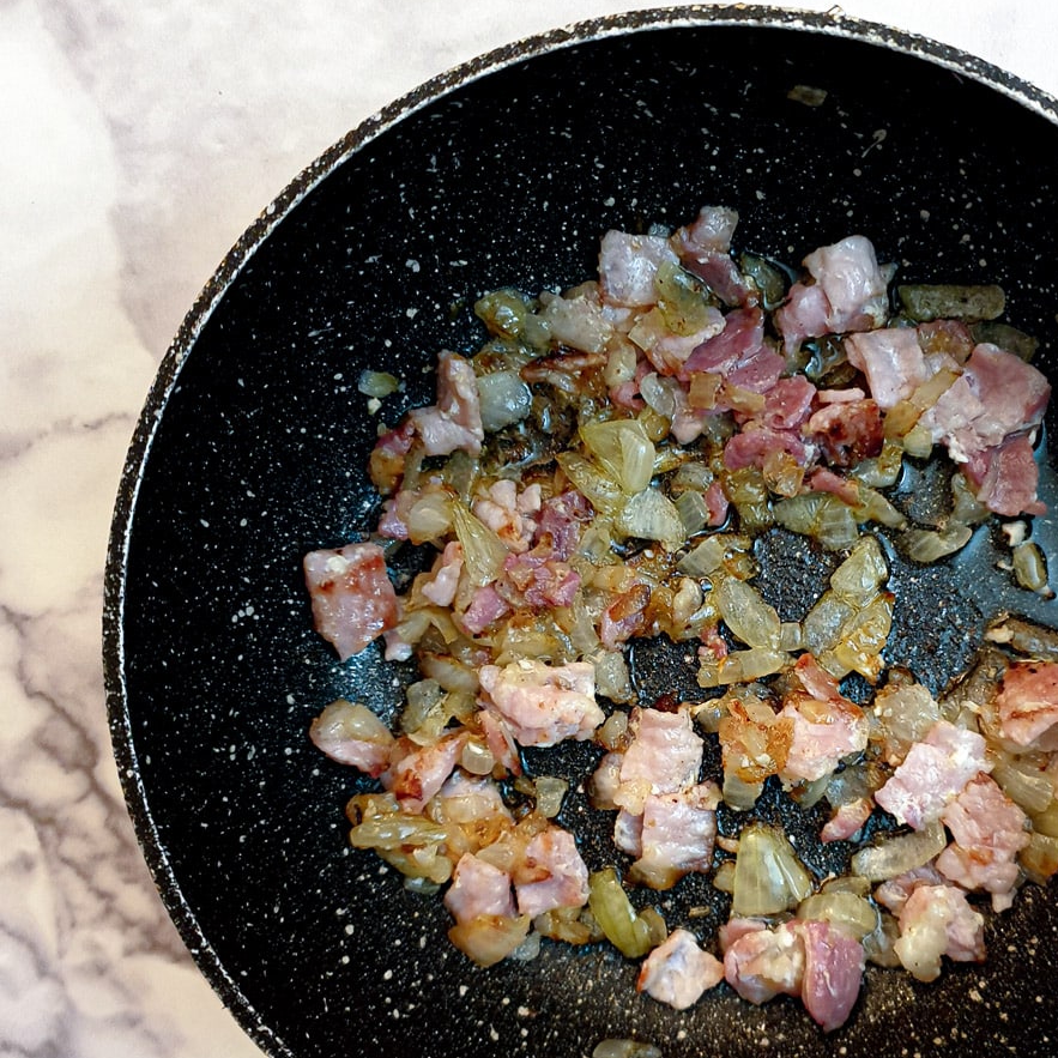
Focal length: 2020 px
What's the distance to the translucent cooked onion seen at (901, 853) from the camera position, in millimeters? 471 millimeters, roughly.
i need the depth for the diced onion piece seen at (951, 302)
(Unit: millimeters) Roughly 465 millimeters.
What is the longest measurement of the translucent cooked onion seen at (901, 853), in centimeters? Maybe 2.3 centimeters.
